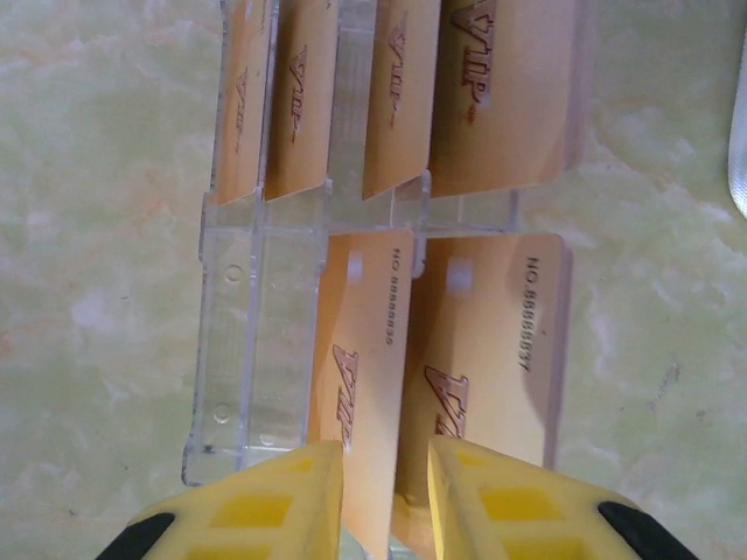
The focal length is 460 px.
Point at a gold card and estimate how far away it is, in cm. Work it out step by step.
Location: (367, 280)
Edge pixels: (346, 527), (369, 234)
Size in the image = sqrt((369 - 346)^2 + (527 - 234)^2) = 294 px
Actual size ≈ 8.4 cm
Distance from the camera = focal length * actual size / size in the image = 460 * 8.4 / 294 = 13.1 cm
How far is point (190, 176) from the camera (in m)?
0.202
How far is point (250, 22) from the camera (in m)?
0.176
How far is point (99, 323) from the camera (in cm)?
20.0
